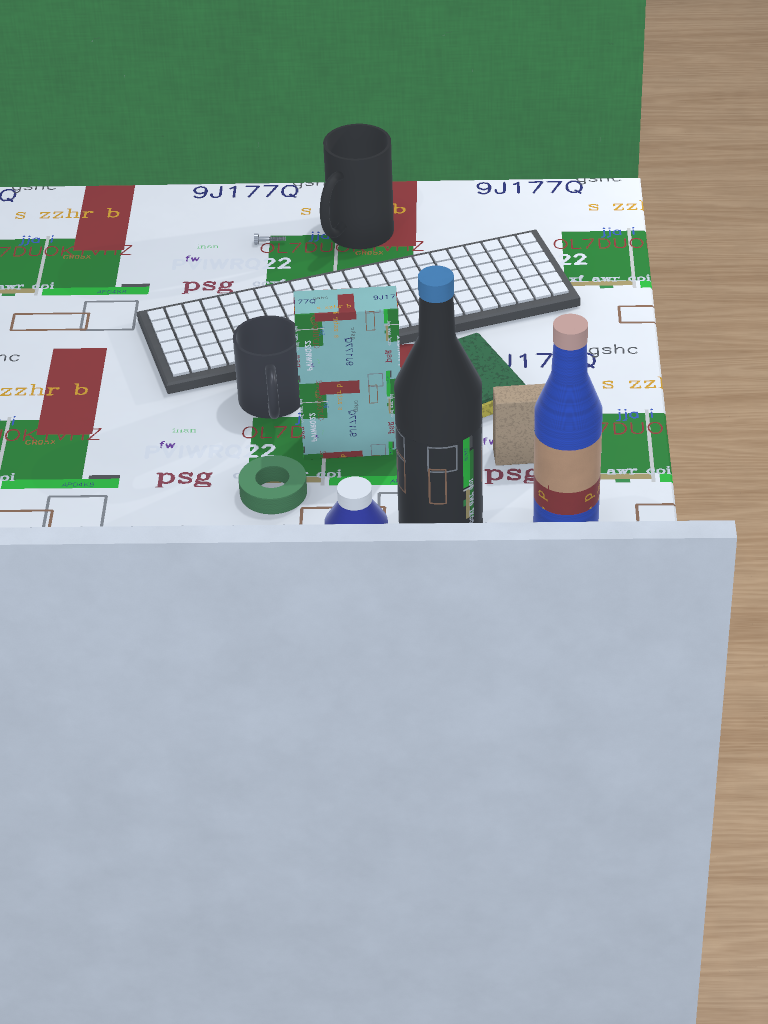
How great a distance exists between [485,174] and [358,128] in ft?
1.050

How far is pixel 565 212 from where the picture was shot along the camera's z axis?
2650 millimetres

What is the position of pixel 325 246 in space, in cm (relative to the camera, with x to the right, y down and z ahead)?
(-6.2, -28.2, 261.6)

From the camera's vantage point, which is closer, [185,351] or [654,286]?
[185,351]

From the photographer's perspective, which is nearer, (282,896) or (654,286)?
(282,896)

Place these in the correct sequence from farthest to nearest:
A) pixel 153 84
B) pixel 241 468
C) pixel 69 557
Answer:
pixel 153 84
pixel 241 468
pixel 69 557

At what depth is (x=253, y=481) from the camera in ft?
7.534

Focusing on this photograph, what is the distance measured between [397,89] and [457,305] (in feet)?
1.351

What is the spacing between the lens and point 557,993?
2215mm

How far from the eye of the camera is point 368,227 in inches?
102.09

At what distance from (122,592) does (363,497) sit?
286 mm

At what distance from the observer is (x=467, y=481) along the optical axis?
2160 millimetres

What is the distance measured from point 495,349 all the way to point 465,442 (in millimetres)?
358

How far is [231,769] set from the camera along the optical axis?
203.1 centimetres

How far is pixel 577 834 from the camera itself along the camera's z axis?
6.809 ft

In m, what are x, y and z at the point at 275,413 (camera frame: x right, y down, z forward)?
(-0.103, -0.094, 2.349)

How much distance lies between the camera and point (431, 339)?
6.813ft
